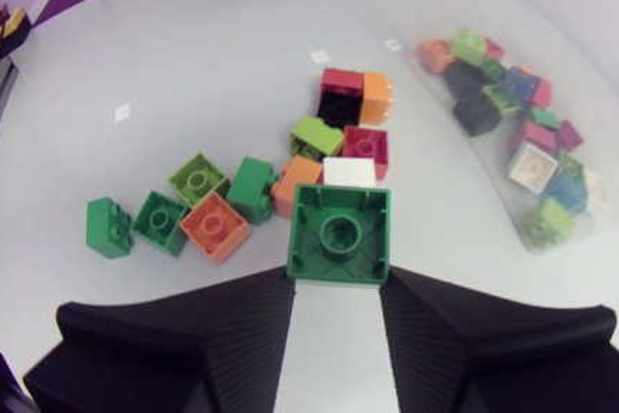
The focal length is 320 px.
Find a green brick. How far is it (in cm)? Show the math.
Pixel: (340, 216)
Edges: (336, 281), (342, 188)
Apparent span = sqrt((342 - 336)^2 + (281 - 188)^2) = 93 px
Real span ≈ 3.0 cm
Depth = focal length * real span / apparent span = 320 * 3.0 / 93 = 10.3 cm
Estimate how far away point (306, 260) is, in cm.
10.2
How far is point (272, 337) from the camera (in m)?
0.077
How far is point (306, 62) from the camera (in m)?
0.290
